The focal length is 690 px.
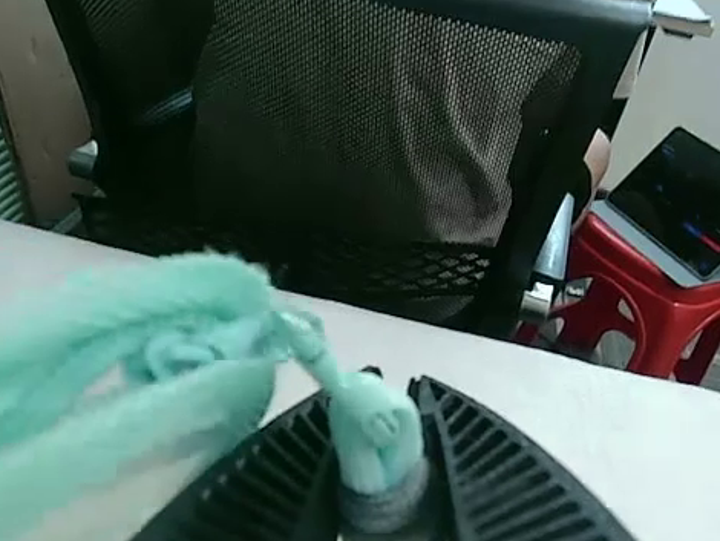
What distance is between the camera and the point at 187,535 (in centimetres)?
9.2

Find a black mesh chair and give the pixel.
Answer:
[382, 120]

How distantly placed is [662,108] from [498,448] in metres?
1.989

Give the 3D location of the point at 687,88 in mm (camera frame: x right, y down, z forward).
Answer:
(889, -498, 1825)

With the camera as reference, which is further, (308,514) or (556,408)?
(556,408)

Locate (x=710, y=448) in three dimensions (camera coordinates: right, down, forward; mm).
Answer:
(213, 108, 403)

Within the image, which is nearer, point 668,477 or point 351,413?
point 351,413

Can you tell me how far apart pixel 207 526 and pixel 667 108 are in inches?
79.82

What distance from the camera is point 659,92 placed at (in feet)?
6.013

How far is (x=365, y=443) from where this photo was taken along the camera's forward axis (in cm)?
10.8

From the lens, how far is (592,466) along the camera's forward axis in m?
0.372

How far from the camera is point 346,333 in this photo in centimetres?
42.2

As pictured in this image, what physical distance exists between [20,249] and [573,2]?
372 mm

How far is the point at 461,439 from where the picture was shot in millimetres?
113

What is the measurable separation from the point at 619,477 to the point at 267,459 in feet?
1.044

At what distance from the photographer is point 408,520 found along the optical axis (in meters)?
0.110

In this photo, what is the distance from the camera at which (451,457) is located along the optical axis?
0.109 metres
